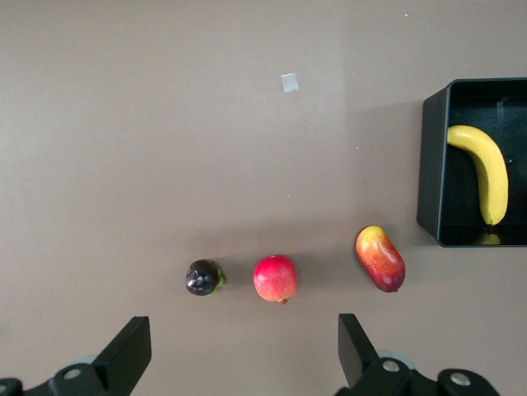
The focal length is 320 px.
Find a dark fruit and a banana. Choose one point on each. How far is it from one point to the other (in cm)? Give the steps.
Dark fruit: at (203, 276), depth ≈ 55.2 cm
Banana: at (486, 168), depth ≈ 51.9 cm
Offset in the image plane ≈ 50.3 cm
Depth offset = 55.2 − 51.9 = 3.3 cm
Straight-line distance = √(offset in the image plane² + depth offset²) = √(50.3² + 3.3²) = 50.4 cm
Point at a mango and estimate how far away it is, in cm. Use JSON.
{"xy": [380, 258], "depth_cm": 53.3}
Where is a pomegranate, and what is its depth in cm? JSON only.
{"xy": [275, 278], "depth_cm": 53.1}
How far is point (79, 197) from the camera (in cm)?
59.3
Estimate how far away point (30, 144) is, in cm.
58.1
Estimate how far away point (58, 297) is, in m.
0.63
